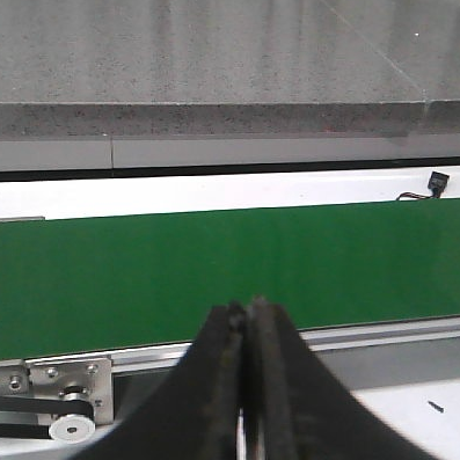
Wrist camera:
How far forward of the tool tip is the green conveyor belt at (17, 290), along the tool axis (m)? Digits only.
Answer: 0.270
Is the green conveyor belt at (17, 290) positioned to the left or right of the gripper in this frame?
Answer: left
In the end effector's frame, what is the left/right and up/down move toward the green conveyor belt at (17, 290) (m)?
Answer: 0.158 left / 0.123 down
